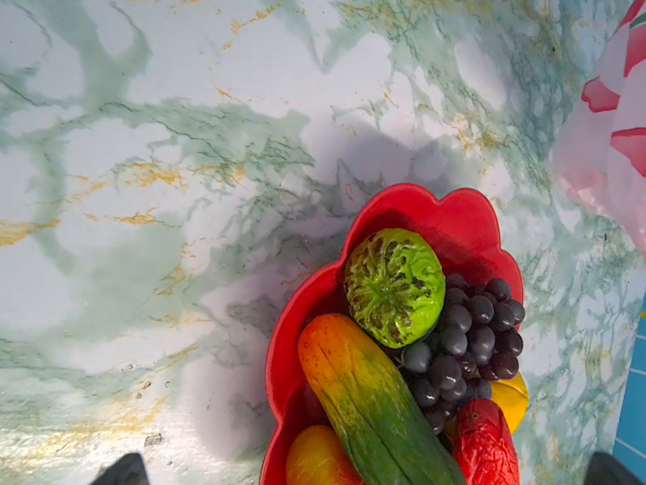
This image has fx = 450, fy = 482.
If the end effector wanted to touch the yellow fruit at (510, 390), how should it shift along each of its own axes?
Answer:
Measured from the fingertips in the gripper's own frame, the yellow fruit at (510, 390) lies 0.118 m to the right, 0.172 m down and 0.189 m forward.
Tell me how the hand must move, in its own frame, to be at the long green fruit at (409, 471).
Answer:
Move the gripper 0.028 m to the right, 0.131 m down and 0.096 m forward.
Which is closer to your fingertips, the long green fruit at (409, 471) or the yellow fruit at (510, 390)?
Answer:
Looks like the long green fruit.
